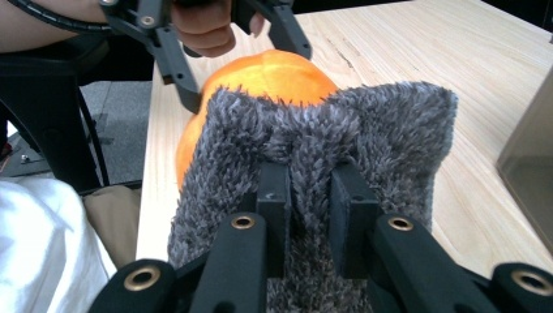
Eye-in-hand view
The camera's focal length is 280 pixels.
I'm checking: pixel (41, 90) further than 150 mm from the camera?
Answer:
Yes.
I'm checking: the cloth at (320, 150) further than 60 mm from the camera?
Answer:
Yes.
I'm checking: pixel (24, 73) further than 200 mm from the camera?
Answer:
Yes.
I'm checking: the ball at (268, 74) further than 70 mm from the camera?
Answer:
Yes.
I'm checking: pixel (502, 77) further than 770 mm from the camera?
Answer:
No.
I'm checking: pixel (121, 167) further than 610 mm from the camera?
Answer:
Yes.
